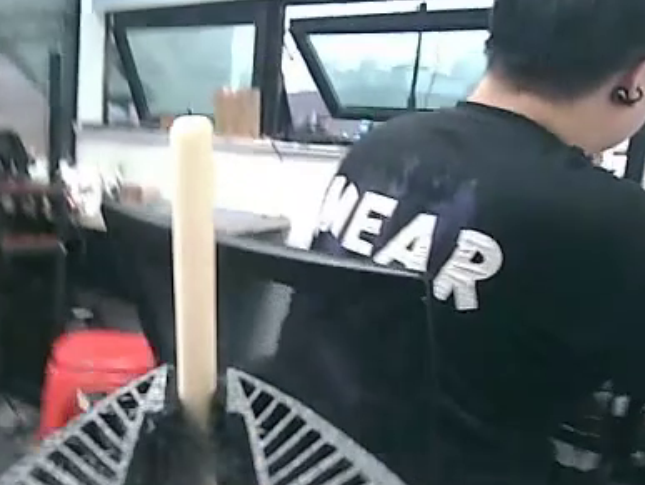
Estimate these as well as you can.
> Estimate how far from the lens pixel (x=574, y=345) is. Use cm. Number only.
69
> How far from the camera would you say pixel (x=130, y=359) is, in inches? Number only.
64
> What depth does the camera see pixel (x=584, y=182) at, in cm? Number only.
69
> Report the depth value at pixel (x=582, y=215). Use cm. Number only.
67
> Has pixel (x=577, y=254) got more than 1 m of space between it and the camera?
Nope.
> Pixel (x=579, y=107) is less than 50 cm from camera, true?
Nope.
